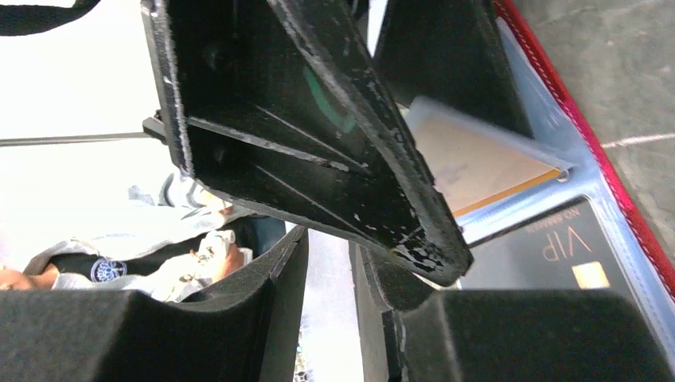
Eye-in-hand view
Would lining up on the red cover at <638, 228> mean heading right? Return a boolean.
true
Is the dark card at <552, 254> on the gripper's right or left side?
right
